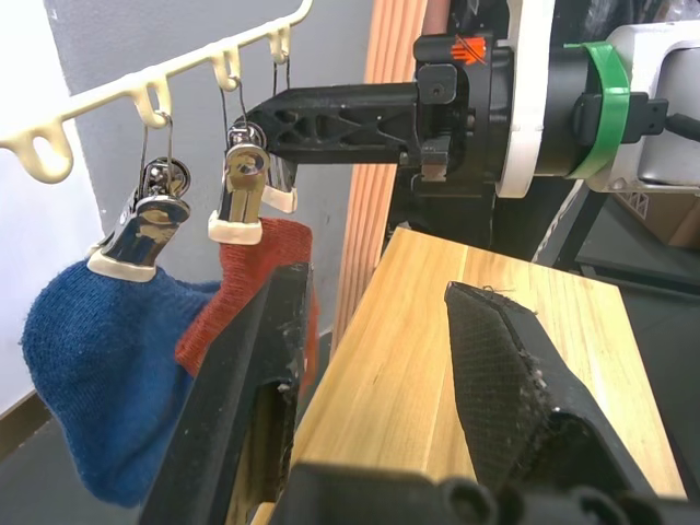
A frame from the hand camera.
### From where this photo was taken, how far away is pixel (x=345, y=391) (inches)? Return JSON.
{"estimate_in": 15.1}

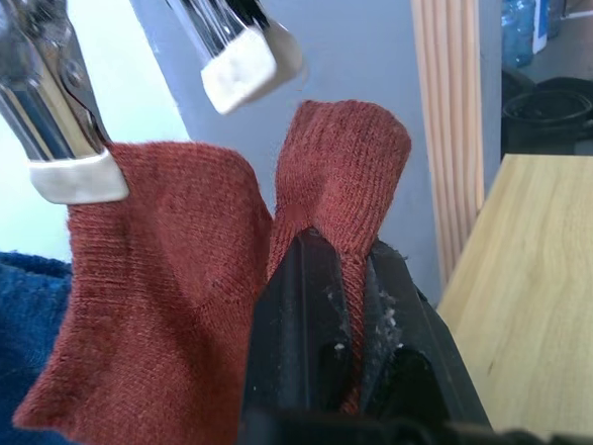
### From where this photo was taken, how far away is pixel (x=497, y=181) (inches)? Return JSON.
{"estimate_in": 15.2}

